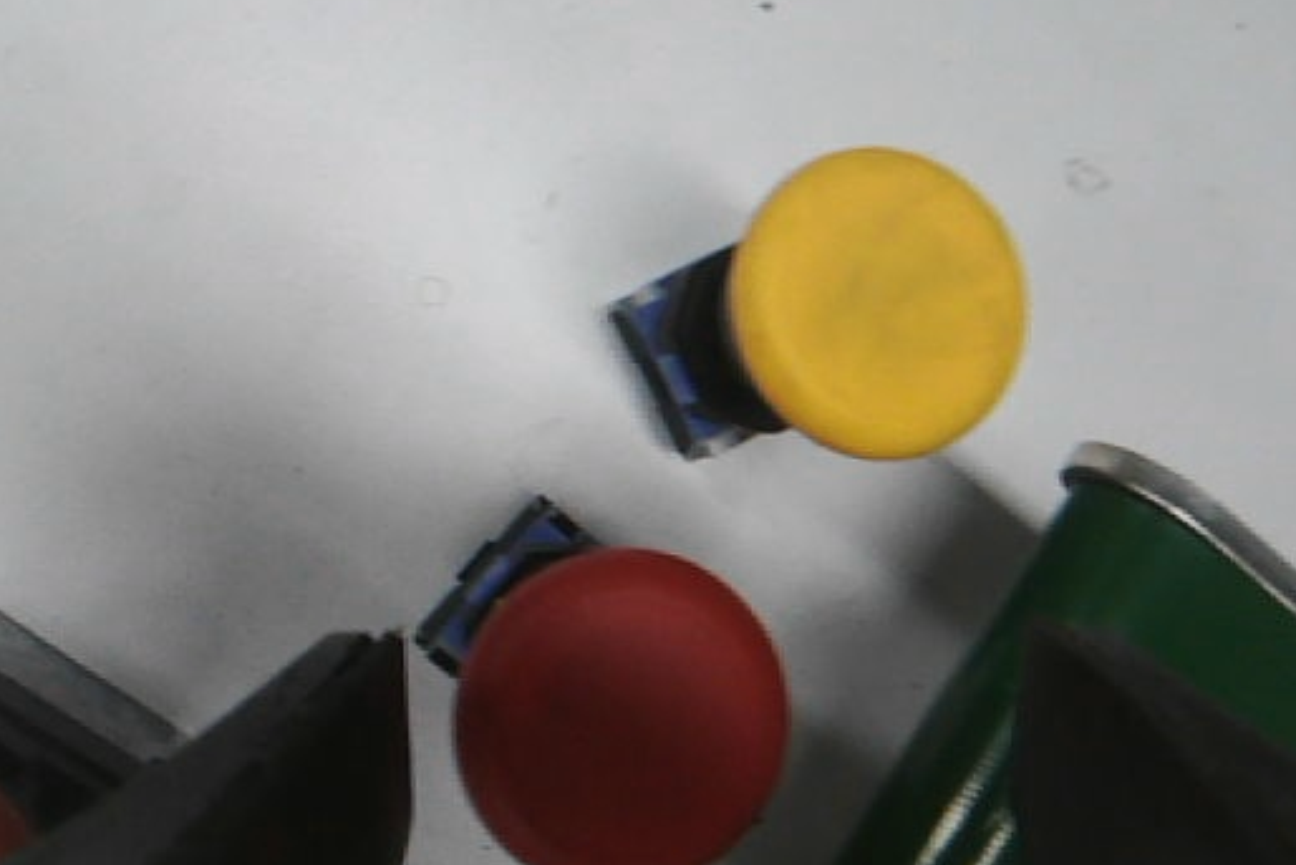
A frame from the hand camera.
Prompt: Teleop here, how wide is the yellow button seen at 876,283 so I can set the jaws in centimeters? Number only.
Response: 3.8

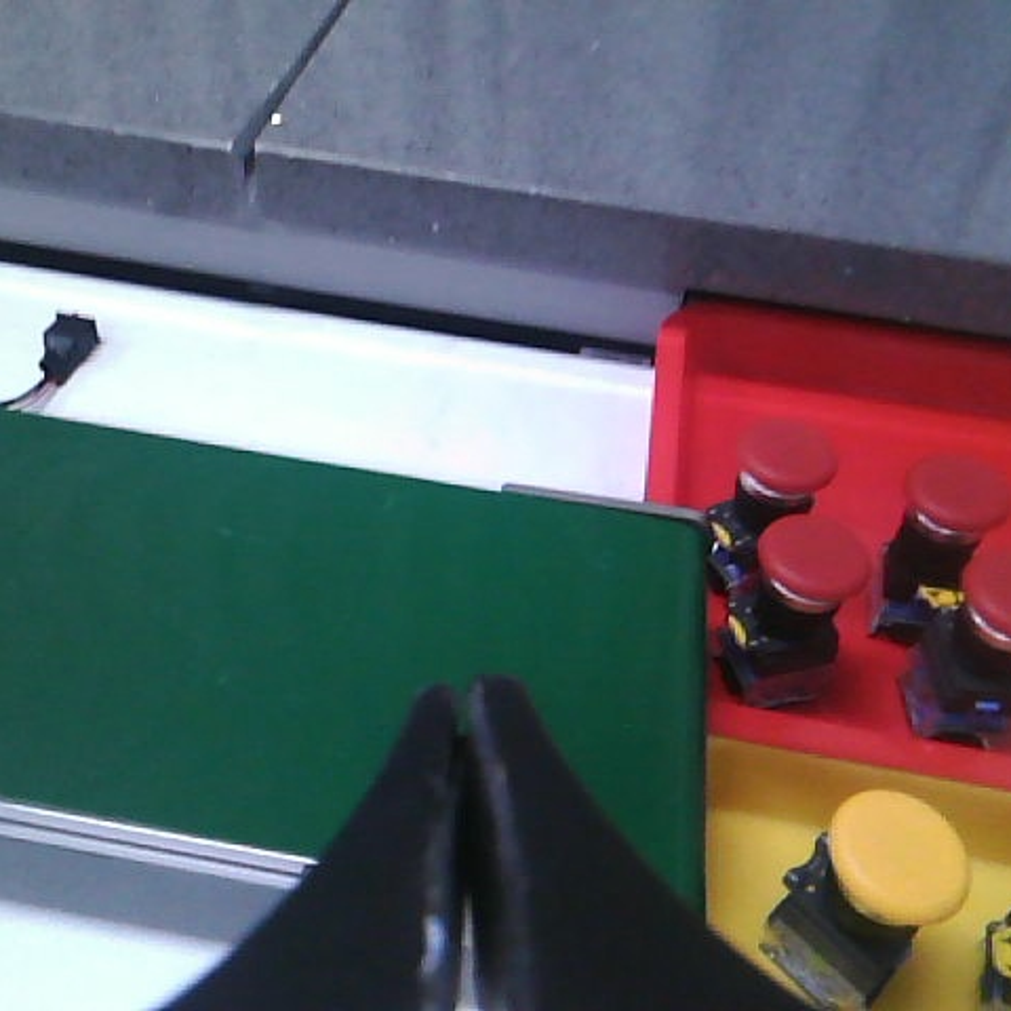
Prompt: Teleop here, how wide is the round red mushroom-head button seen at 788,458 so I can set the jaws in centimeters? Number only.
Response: 3.6

